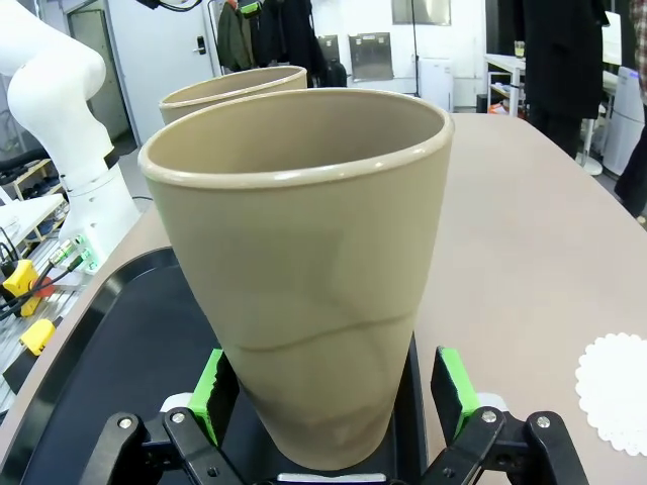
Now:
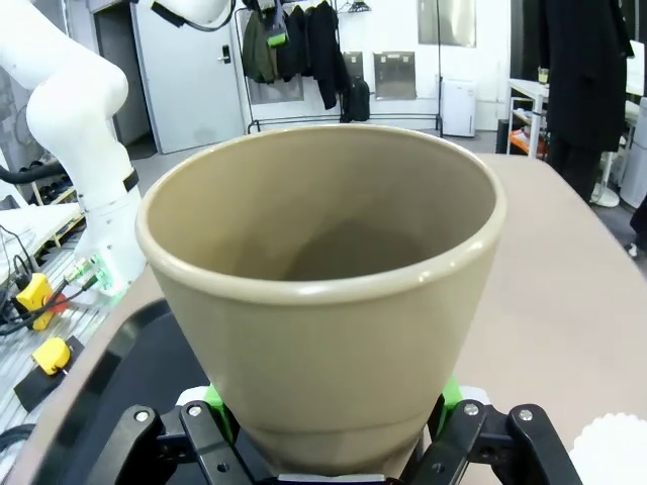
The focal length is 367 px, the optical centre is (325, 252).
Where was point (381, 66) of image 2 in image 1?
[357, 48]
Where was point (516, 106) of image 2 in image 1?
[493, 81]
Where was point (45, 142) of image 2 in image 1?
[27, 123]
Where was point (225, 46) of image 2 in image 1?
[200, 38]
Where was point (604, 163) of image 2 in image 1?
[584, 133]
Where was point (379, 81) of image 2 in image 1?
[355, 63]
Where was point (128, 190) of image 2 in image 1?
[110, 167]
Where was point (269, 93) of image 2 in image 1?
hidden
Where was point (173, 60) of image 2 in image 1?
[148, 54]
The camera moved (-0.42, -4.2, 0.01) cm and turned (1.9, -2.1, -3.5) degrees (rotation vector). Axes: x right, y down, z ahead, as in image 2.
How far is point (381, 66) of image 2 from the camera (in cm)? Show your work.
Match in image 1: (357, 48)
Lens distortion: too large to triangulate
Depth by eye ≈ 341.0 cm
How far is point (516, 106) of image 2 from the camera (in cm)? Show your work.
Match in image 1: (493, 81)
Lens distortion: too large to triangulate
Depth by eye ≈ 268.6 cm
